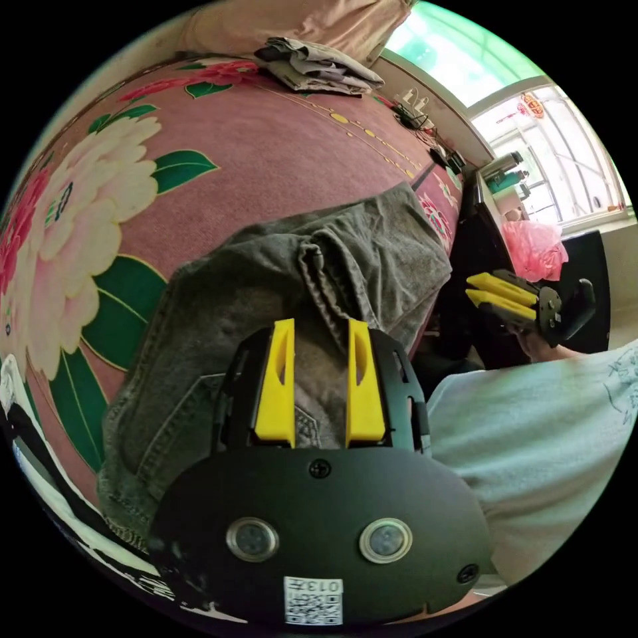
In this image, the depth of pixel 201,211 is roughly 181 millimetres.
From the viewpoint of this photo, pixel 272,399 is 72 millimetres away.
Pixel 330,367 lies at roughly 204 millimetres from the camera.
